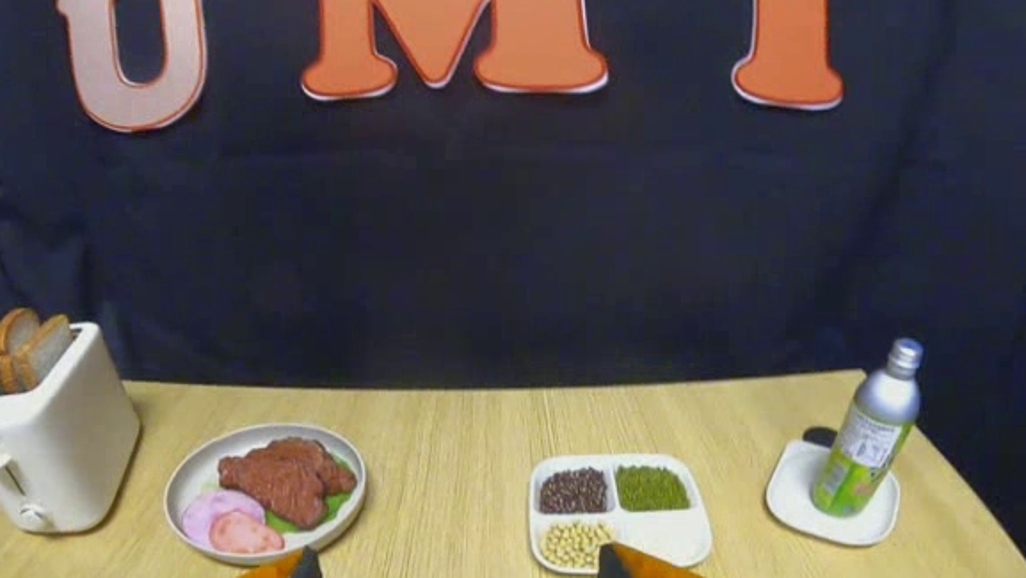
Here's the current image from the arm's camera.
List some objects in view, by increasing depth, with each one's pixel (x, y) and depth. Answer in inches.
1. silver green bottle: [884, 408], 14.5 in
2. white divided plate: [683, 537], 17.1 in
3. white divided plate: [788, 493], 18.3 in
4. brown meat: [281, 484], 20.4 in
5. white divided plate: [196, 473], 21.7 in

